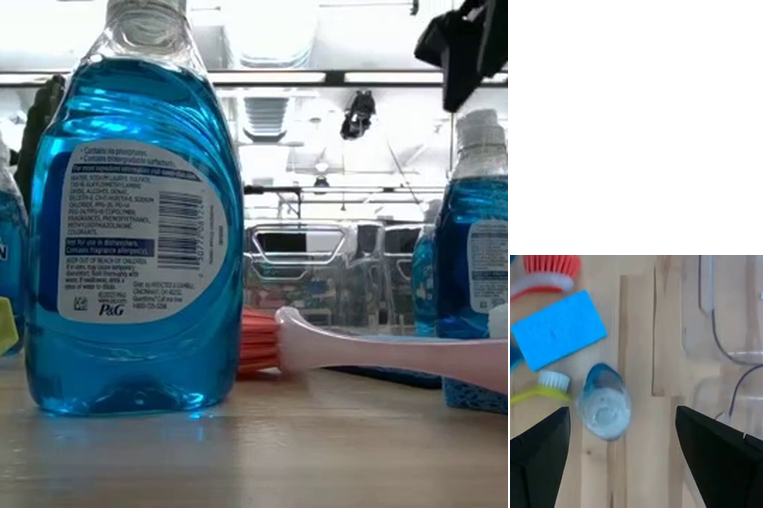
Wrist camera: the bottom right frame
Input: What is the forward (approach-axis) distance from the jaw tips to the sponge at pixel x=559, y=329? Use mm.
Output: 188 millimetres.
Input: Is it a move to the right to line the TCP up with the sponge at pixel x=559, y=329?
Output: no
